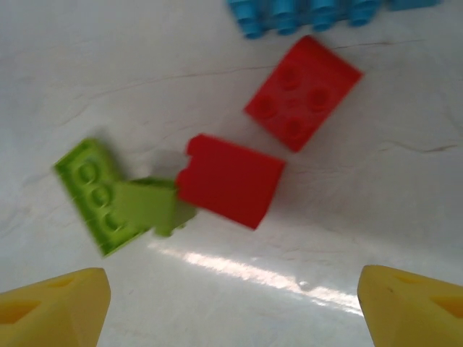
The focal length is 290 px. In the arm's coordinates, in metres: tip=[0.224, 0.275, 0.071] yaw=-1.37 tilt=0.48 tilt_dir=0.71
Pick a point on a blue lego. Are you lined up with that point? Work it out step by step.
Blue lego: at (257, 16)
Spot straight below the gripper: (260, 235)
Offset right in the image ≈ 0.003 m
Offset up in the image ≈ 0.104 m
Image right, in the arm's axes = (cos(yaw), sin(yaw)) = (cos(-1.37), sin(-1.37)) = (0.199, -0.980)
Image up, in the arm's axes = (-sin(yaw), cos(yaw)) = (0.980, 0.199)
Move = offset right × image right + offset up × image up = 0.003 × (0.199, -0.980) + 0.104 × (0.980, 0.199) = (0.103, 0.018) m
Goal = tip + move = (0.224, 0.275) + (0.103, 0.018) = (0.327, 0.293) m
Distance to move = √(0.103² + 0.018²) = 0.105 m
Lined up (within 0.02 m)? 0.105 ≥ 0.02, so no
